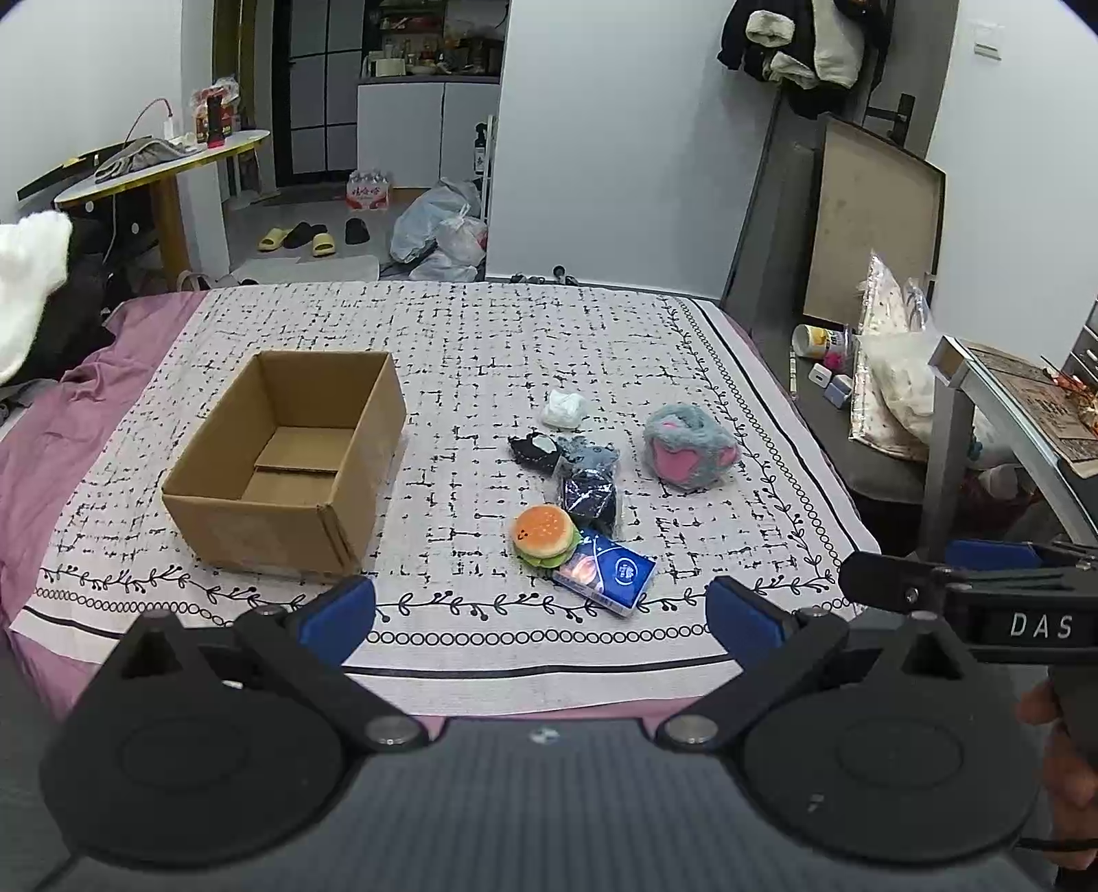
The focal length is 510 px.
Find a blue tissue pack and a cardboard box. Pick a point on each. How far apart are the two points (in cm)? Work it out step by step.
Blue tissue pack: at (604, 571), depth ≈ 40.7 cm
Cardboard box: at (276, 481), depth ≈ 45.4 cm
Gap across the image ≈ 31.9 cm
Depth gap = 45.4 - 40.7 = 4.7 cm
Total distance = √(gap across the image² + depth gap²) = √(31.9² + 4.7²) = 32.2 cm
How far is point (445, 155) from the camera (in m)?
2.44
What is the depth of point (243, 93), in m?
2.19
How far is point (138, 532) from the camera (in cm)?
38.0
